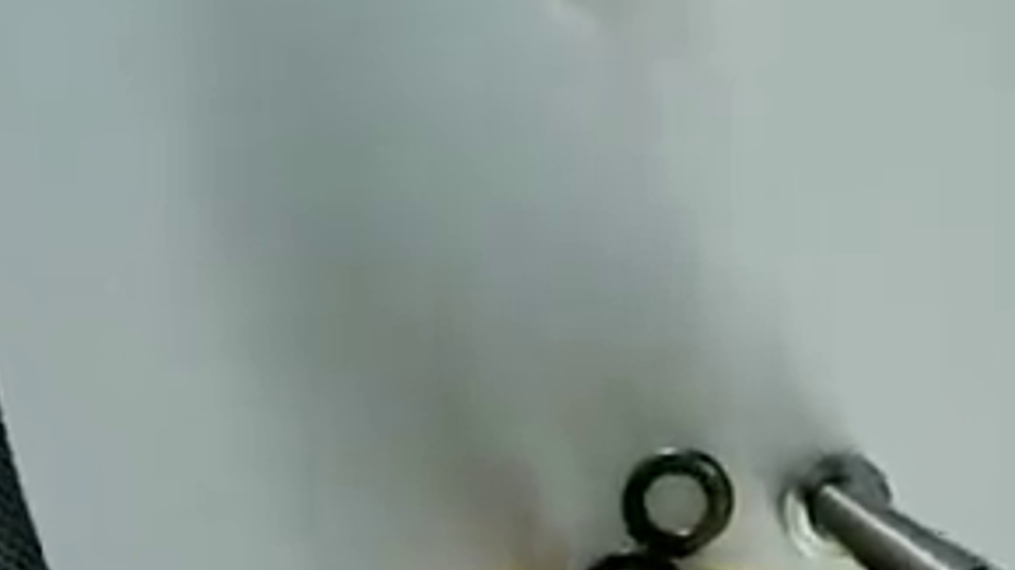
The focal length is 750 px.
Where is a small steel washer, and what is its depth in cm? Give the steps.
Position in the image: (680, 463)
Endpoints: (637, 542), (717, 463)
Apparent size = √((717 − 637)² + (542 − 463)²) = 112 px
Real size ≈ 1.9 cm
Depth = focal length × real size / apparent size = 750 × 1.9 / 112 = 12.7 cm
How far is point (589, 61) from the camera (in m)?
0.13
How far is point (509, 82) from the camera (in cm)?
12.9
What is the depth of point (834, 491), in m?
0.11
